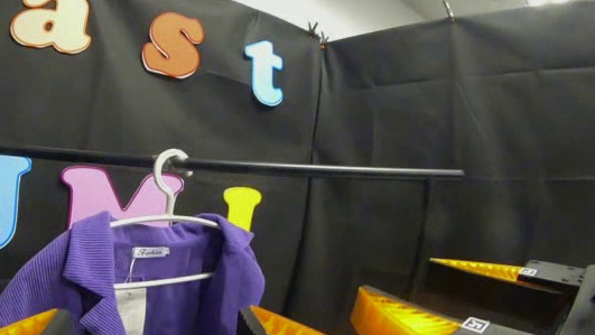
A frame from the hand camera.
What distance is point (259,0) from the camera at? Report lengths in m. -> around 1.374 metres
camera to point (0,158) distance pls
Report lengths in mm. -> around 624 millimetres
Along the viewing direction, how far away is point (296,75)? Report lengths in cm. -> around 125.7 centimetres
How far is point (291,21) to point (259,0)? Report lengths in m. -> around 0.179 metres
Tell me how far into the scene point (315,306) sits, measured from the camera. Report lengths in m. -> around 1.183 metres
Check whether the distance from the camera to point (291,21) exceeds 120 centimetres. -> yes
